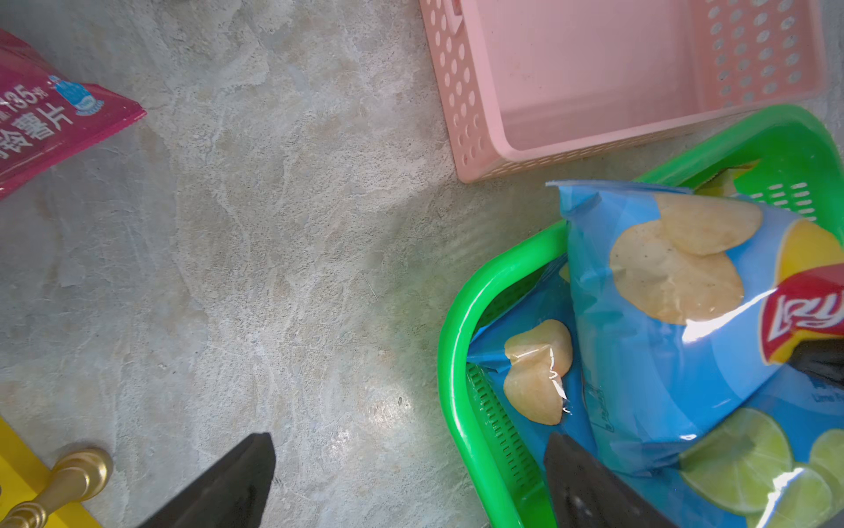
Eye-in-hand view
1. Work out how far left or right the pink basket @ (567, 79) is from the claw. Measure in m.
0.148 m right
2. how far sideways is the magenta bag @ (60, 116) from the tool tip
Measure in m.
0.186 m left
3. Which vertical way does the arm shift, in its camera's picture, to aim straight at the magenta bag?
up
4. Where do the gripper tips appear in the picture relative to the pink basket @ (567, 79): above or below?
below
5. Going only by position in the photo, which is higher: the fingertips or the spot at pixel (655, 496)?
the fingertips
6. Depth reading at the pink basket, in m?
0.280 m
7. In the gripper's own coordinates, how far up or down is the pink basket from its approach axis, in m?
0.115 m up
